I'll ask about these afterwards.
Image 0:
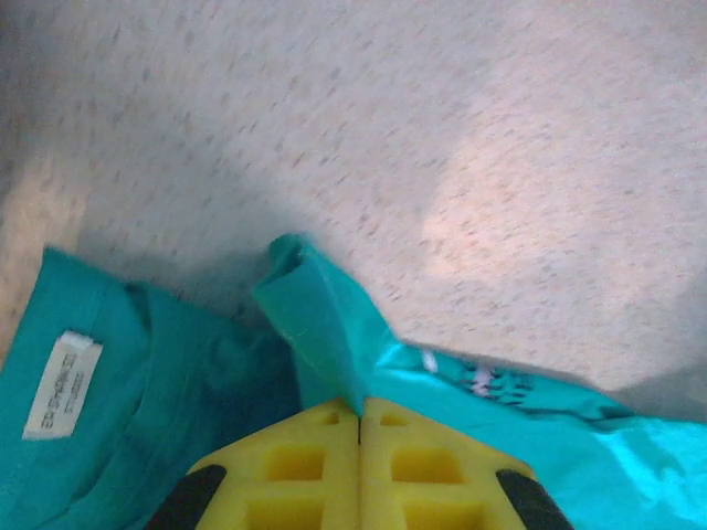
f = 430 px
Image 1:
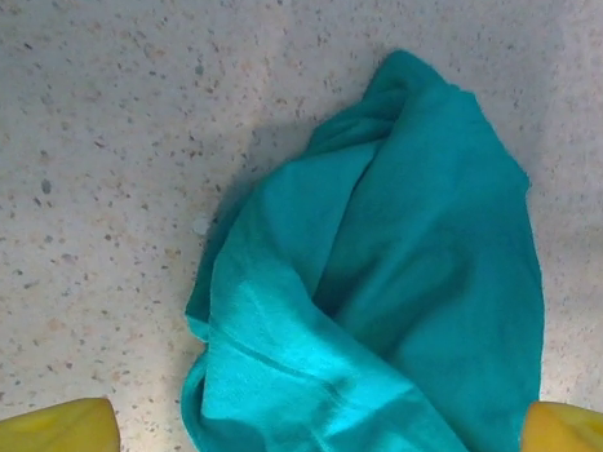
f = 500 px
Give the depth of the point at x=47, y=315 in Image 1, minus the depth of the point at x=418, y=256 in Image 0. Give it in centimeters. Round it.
-7
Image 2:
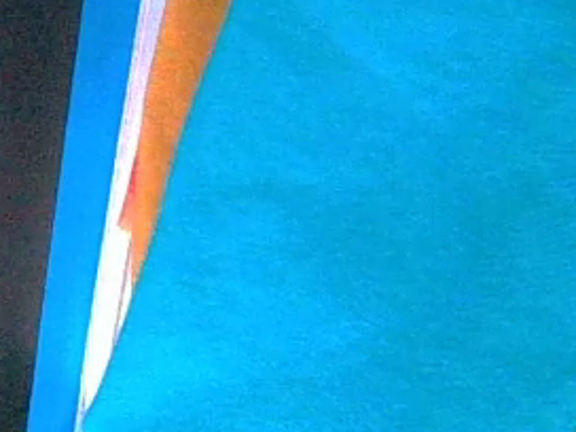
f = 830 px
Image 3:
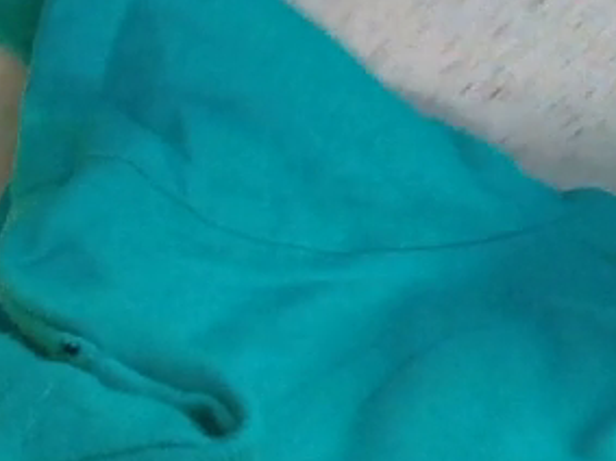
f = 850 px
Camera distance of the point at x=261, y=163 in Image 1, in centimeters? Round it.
25
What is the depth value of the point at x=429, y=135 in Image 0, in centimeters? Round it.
27
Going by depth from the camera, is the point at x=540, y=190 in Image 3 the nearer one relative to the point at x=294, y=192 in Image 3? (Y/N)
N
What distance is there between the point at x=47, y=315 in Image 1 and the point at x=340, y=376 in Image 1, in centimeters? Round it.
11
